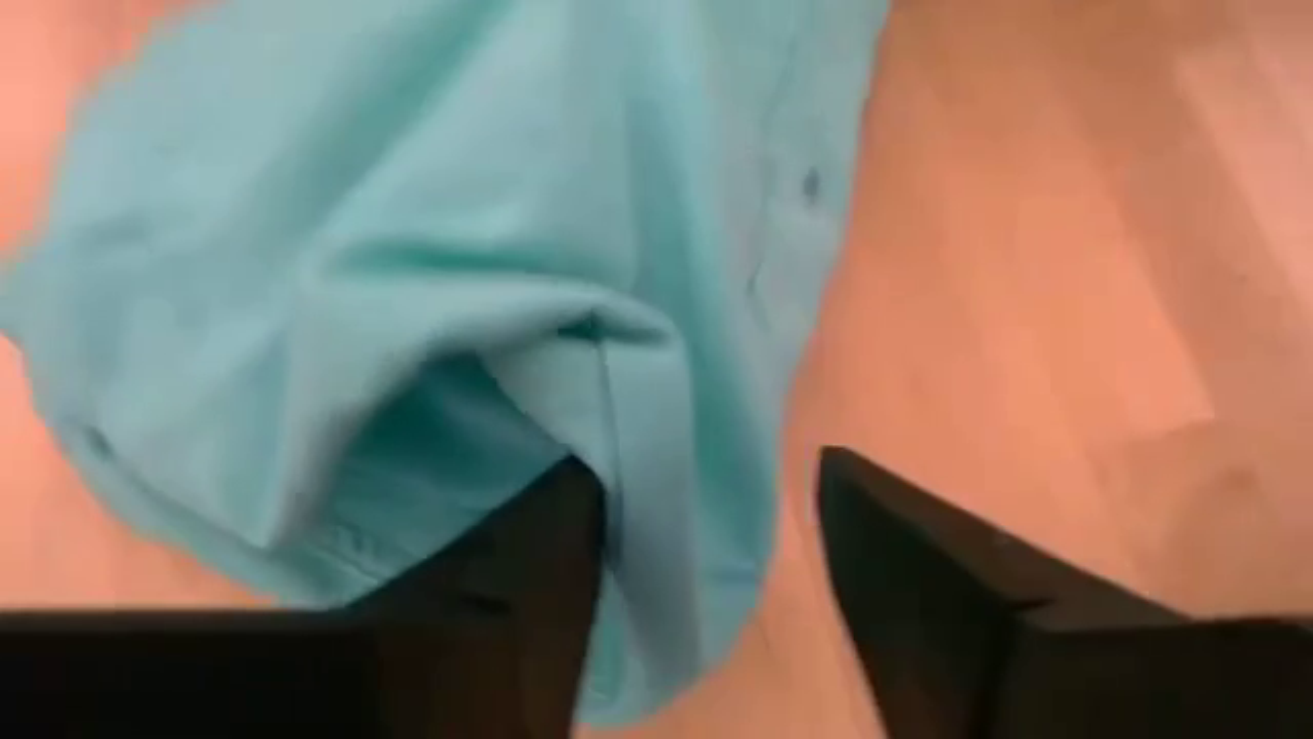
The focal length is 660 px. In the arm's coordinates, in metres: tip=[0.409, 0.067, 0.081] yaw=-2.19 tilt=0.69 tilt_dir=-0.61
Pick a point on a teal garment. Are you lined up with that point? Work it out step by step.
Teal garment: pixel (431, 257)
Where the gripper would land if lowered straight down: (689, 534)
Offset right in the image ≈ -0.047 m
Offset up in the image ≈ 0.035 m
Image right, in the arm's axes = (cos(yaw), sin(yaw)) = (cos(-2.19), sin(-2.19)) = (-0.580, -0.814)
Image up, in the arm's axes = (-sin(yaw), cos(yaw)) = (0.814, -0.580)
Move = offset right * image right + offset up * image up = -0.047 * (-0.580, -0.814) + 0.035 * (0.814, -0.580) = (0.056, 0.018) m
New position = tip + move = (0.409, 0.067) + (0.056, 0.018) = (0.465, 0.085) m
Length of the move = sqrt(0.056^2 + 0.018^2) = 0.059 m
Lined up (within 0.02 m)? 0.059 >= 0.02, so no
